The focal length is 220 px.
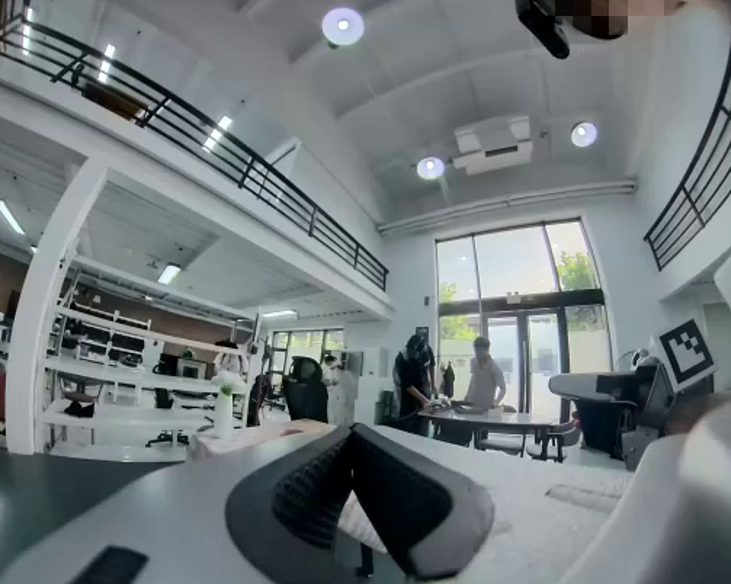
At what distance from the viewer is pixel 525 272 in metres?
4.163

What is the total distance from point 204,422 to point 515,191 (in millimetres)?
6440

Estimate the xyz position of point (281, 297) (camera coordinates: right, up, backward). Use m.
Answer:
(-1.710, -0.086, -4.285)

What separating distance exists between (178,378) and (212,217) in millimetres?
1794

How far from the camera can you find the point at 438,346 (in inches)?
172.26

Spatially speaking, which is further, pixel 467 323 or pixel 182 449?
pixel 467 323

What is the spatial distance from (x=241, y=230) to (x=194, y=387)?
170.0 centimetres

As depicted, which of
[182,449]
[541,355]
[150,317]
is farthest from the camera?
[150,317]

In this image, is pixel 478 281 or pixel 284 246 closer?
pixel 284 246

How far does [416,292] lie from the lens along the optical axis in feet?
16.006

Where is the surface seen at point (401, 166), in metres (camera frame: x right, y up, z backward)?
(0.859, 2.926, -4.818)

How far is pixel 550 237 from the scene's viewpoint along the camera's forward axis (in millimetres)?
4105

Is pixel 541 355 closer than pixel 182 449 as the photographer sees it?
No

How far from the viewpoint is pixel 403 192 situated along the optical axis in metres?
5.559

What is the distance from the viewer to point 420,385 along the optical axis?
85.45 inches

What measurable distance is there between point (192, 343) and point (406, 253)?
4.749 meters

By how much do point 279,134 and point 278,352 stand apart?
5.511m

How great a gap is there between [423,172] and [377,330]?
11.273 ft

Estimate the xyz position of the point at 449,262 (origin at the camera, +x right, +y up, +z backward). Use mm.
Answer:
(1977, 718, -5058)

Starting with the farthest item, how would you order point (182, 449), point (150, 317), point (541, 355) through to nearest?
point (150, 317)
point (541, 355)
point (182, 449)

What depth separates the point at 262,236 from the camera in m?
2.380

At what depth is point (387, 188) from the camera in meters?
5.484

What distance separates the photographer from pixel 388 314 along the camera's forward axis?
189.17 inches
